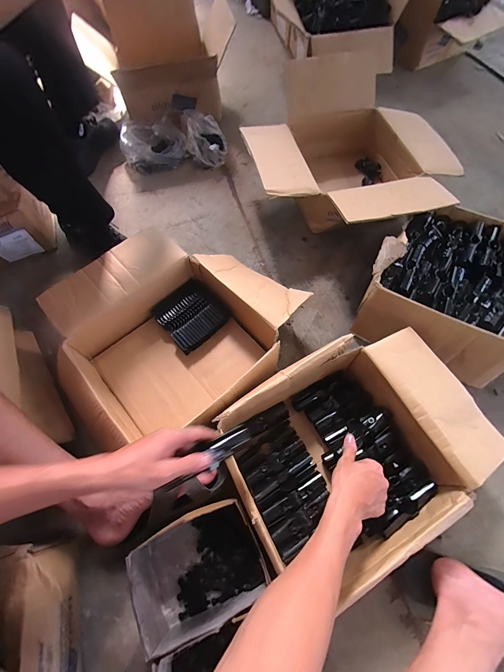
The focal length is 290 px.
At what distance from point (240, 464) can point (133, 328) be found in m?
0.38

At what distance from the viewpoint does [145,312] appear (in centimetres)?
64.6

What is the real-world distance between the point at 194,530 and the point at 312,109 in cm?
111.7

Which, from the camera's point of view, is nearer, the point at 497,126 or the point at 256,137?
the point at 256,137

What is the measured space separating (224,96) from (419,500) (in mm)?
1558

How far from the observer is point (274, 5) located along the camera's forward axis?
3.889 feet

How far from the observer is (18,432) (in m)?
0.44

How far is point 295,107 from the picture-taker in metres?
0.84

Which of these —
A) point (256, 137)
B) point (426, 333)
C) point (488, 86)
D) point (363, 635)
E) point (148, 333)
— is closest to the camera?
point (363, 635)

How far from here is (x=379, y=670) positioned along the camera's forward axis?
0.45 m

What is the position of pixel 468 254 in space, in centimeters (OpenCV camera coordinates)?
(48.6, -18.2, 64.9)

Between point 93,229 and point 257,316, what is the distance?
498mm

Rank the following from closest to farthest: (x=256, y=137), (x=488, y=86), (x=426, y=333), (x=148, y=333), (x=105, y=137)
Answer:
1. (x=426, y=333)
2. (x=148, y=333)
3. (x=256, y=137)
4. (x=105, y=137)
5. (x=488, y=86)

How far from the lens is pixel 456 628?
1.313ft

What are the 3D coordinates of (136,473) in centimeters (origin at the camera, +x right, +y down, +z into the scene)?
(-13.4, 16.0, 33.6)

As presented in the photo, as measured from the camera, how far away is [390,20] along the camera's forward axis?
3.471 ft

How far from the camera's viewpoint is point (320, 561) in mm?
339

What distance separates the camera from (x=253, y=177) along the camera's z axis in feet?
3.10

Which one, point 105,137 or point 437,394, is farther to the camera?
point 105,137

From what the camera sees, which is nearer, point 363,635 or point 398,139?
point 363,635

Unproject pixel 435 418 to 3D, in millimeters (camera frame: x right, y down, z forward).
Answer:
(304, 136, 478)

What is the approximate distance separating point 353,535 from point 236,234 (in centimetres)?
75.0

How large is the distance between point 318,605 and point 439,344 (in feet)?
1.63
